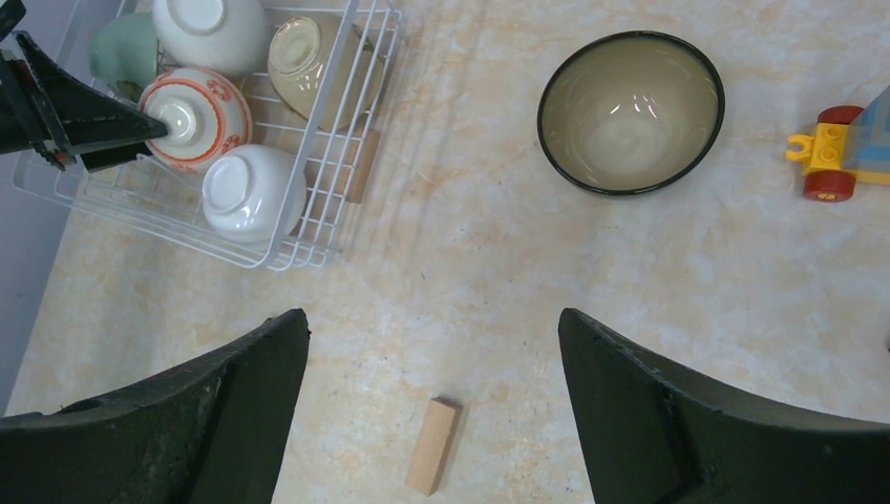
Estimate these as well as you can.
[request] Should the gripper translate right or left in the image frame to decrease separation from the white bowl near column 249, row 177?
[reply] left
[request] which object is closer to the fingertips, the wooden block near column 443, row 414 or the colourful toy vehicle? just the name please.
[reply] the wooden block
[request] To head to the wooden block near column 443, row 414, should the white bowl near column 249, row 177 move down or up in the image?
[reply] down
